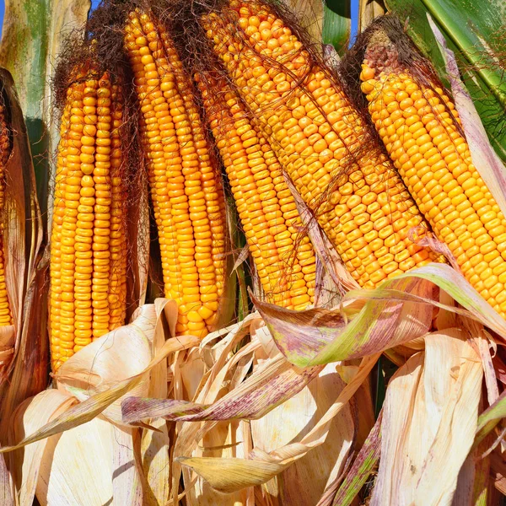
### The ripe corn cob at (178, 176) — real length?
approx. 219 mm

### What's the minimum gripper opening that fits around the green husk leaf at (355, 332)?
approx. 33 mm

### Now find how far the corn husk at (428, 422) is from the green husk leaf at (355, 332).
approx. 67 mm

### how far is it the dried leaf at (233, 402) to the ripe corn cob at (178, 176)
approx. 171 mm

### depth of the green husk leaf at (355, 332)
approx. 440 mm

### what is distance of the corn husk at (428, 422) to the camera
approx. 454 mm

